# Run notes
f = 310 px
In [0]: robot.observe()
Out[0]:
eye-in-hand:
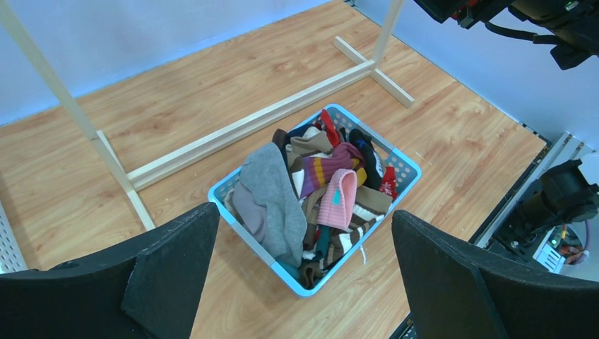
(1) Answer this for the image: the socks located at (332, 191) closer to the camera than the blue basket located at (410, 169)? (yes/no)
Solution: yes
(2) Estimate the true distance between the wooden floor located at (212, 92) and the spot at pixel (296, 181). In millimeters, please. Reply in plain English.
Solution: Between the wooden floor located at (212, 92) and the spot at pixel (296, 181), the distance is 352 millimetres.
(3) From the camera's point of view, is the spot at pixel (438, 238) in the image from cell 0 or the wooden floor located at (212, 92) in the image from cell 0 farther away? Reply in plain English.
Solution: Between the wooden floor located at (212, 92) in the image from cell 0 and the spot at pixel (438, 238) in the image from cell 0, the more distant from the lens is the wooden floor located at (212, 92) in the image from cell 0.
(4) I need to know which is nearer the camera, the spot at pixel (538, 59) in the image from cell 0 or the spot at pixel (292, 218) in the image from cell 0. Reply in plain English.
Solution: The spot at pixel (538, 59) in the image from cell 0 and the spot at pixel (292, 218) in the image from cell 0 differ in depth, and the closer of them is the spot at pixel (292, 218) in the image from cell 0.
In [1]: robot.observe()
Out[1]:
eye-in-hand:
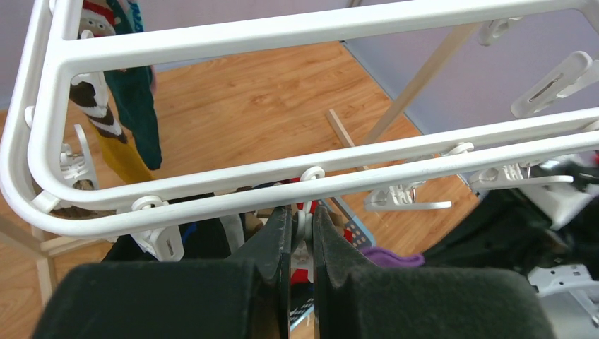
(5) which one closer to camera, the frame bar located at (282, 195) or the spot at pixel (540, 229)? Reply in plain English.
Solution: The frame bar located at (282, 195) and the spot at pixel (540, 229) differ in depth, and the closer of them is the frame bar located at (282, 195).
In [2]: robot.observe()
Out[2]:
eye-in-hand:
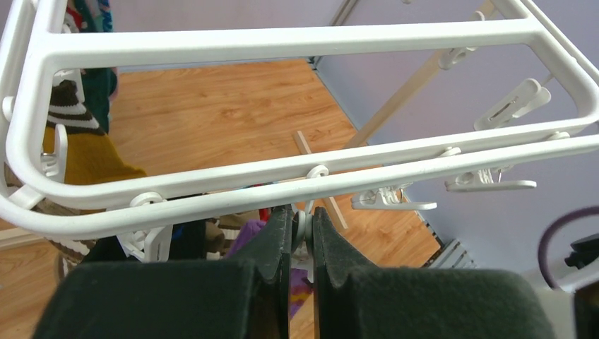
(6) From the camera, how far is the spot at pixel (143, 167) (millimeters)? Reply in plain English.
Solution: The spot at pixel (143, 167) sits 565 millimetres from the camera.
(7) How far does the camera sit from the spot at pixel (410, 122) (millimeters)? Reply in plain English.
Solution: The spot at pixel (410, 122) lies at roughly 878 millimetres from the camera.
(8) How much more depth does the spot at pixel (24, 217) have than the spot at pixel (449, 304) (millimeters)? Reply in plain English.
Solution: The spot at pixel (24, 217) is more remote from the camera than the spot at pixel (449, 304) by 71 millimetres.
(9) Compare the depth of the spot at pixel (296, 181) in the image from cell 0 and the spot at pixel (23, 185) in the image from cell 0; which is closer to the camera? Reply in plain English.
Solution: The nearer to the camera, of the spot at pixel (296, 181) in the image from cell 0 and the spot at pixel (23, 185) in the image from cell 0, is the spot at pixel (296, 181) in the image from cell 0.
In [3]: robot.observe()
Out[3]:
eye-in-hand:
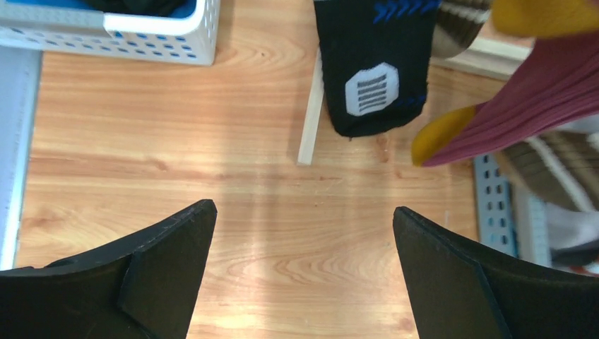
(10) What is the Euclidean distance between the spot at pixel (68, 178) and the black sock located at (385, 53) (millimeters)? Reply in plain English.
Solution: The distance separating the spot at pixel (68, 178) and the black sock located at (385, 53) is roughly 289 millimetres.
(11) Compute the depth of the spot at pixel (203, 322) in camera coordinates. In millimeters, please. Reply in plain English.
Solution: The z-distance from the camera to the spot at pixel (203, 322) is 265 millimetres.
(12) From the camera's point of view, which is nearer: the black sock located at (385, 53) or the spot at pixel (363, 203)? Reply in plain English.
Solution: Between the black sock located at (385, 53) and the spot at pixel (363, 203), the one that comes first in depth is the black sock located at (385, 53).
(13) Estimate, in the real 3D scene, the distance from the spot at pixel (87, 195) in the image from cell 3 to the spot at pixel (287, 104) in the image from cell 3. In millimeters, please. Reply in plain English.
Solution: Measured in 3D, the distance from the spot at pixel (87, 195) in the image from cell 3 to the spot at pixel (287, 104) in the image from cell 3 is 199 millimetres.
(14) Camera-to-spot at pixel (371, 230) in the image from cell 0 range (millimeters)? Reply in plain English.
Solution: The scene depth at the spot at pixel (371, 230) in the image from cell 0 is 443 millimetres.
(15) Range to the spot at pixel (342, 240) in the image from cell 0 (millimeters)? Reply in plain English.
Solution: In camera coordinates, the spot at pixel (342, 240) in the image from cell 0 has a depth of 416 millimetres.
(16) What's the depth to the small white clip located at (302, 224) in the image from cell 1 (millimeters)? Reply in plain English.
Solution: The range from the camera to the small white clip located at (302, 224) in the image from cell 1 is 131 millimetres.
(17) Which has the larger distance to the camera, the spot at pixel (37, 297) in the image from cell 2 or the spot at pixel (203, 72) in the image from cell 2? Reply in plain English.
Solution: Between the spot at pixel (37, 297) in the image from cell 2 and the spot at pixel (203, 72) in the image from cell 2, the object deeper in the scene is the spot at pixel (203, 72) in the image from cell 2.
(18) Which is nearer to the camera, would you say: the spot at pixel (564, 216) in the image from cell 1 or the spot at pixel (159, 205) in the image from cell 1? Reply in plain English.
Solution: Between the spot at pixel (564, 216) in the image from cell 1 and the spot at pixel (159, 205) in the image from cell 1, the lens is nearest to the spot at pixel (159, 205) in the image from cell 1.
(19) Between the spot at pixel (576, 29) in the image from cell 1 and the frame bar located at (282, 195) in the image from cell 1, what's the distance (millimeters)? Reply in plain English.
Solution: The distance of the spot at pixel (576, 29) in the image from cell 1 from the frame bar located at (282, 195) in the image from cell 1 is about 744 millimetres.
